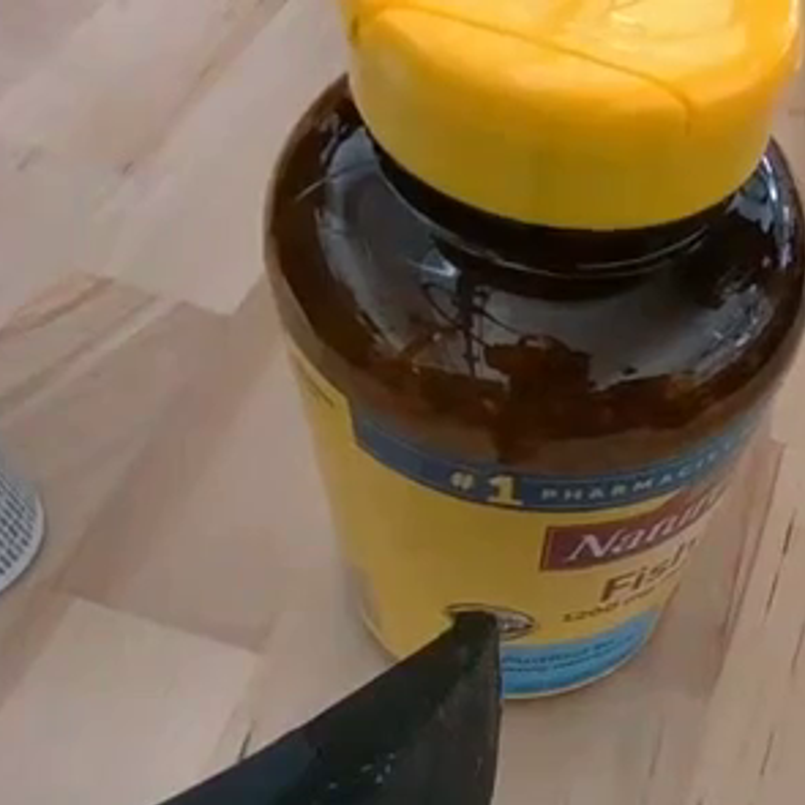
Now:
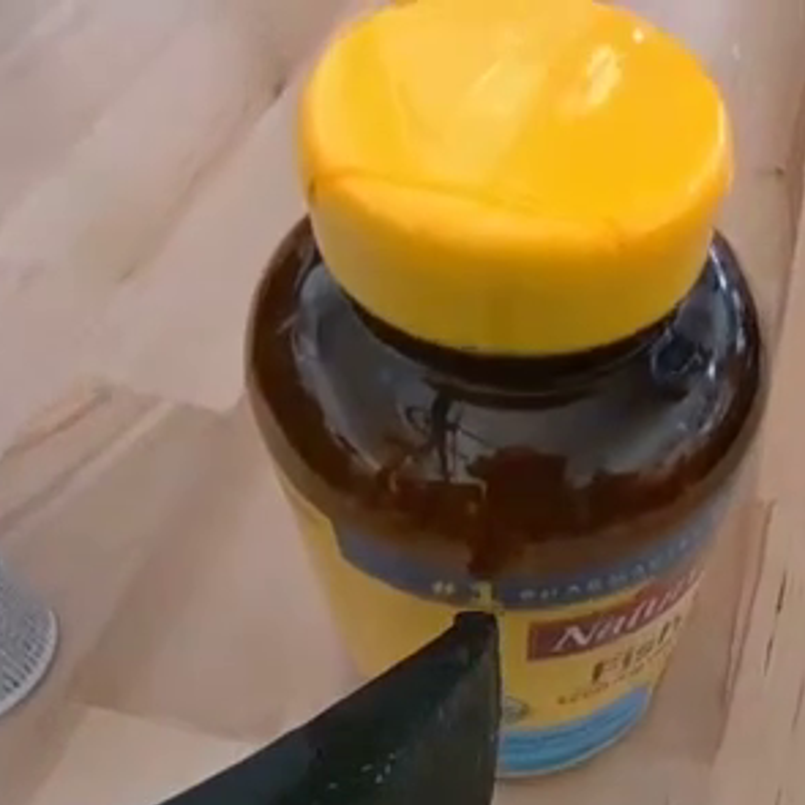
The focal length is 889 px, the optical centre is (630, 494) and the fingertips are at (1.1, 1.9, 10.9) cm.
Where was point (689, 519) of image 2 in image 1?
[718, 432]
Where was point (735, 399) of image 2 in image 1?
[774, 316]
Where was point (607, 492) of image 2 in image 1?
[633, 395]
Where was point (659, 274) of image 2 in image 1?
[720, 152]
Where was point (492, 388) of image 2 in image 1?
[527, 267]
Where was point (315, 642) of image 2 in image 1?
[313, 547]
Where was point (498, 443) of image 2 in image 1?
[524, 330]
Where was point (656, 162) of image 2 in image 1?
[723, 29]
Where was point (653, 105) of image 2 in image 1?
out of view
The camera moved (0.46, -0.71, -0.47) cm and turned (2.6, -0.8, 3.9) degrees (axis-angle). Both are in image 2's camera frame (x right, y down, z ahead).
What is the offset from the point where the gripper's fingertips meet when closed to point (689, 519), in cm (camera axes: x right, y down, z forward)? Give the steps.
Same point in image 1: (718, 432)
Lens distortion: small
With the camera's turn undone = (718, 432) rotated by (-2.6, 0.8, -3.9) degrees = (727, 466)
Parallax in y = 466 - 519 = -53 px
Pixels from centre = 466 - 494 = -28 px
Depth = (focal length × move down - pixels from centre × move ahead) / parallax = (889 × (-0.71) - (-28) × (-0.47)) / (-53) = (-631.19 - 13.16) / (-53) = -644.35 / (-53) = 12.2 cm
Right of the camera = (x - centre x) × depth / focal length = (689 - 630) × 12.2 / 889 = 0.8 cm
Down from the camera = (y - centre y) × depth / focal length = (519 - 494) × 12.2 / 889 = 0.3 cm
From the fingertips = (right, down, depth) - fingertips = (0.8, 0.3, 12.2) - (1.1, 1.9, 10.9) = (-0.3, -1.6, 1.3) cm
Is that point where the fingertips would close? no
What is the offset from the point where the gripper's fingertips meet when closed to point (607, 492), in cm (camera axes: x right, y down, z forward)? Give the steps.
Same point in image 1: (633, 395)
Lens distortion: small
With the camera's turn undone = (633, 395) rotated by (-2.6, 0.8, -3.9) degrees = (640, 435)
Parallax in y = 435 - 492 = -57 px
Pixels from centre = 435 - 494 = -59 px
Depth = (focal length × move down - pixels from centre × move ahead) / parallax = (889 × (-0.71) - (-59) × (-0.47)) / (-57) = (-631.19 - 27.73) / (-57) = -658.92 / (-57) = 11.6 cm
Right of the camera = (x - centre x) × depth / focal length = (607 - 630) × 11.6 / 889 = -0.3 cm
Down from the camera = (y - centre y) × depth / focal length = (492 - 494) × 11.6 / 889 = 0.0 cm
From the fingertips = (right, down, depth) - fingertips = (-0.3, 0.0, 11.6) - (1.1, 1.9, 10.9) = (-1.4, -1.9, 0.7) cm
Is that point where the fingertips would close? maybe
